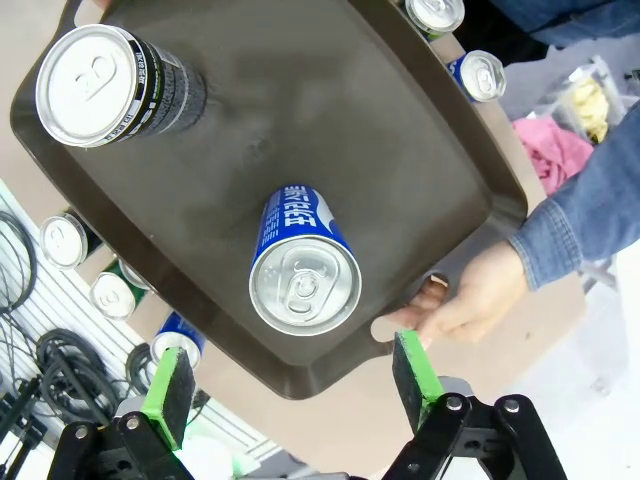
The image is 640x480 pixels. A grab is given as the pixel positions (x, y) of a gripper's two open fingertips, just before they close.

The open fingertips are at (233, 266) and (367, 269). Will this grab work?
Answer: Yes

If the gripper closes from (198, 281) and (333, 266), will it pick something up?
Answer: No

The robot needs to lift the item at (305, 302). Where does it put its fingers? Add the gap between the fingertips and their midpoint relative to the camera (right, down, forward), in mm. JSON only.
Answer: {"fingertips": [[233, 275], [369, 257]], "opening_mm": 77, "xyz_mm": [-10, 11, 203]}

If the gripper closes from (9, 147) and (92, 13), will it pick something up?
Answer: No

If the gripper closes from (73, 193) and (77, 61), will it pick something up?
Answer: No

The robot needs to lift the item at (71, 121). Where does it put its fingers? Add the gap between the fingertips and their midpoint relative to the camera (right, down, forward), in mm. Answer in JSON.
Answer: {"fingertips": [[103, 162], [128, 12]], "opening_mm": 77, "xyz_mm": [-101, -78, 145]}

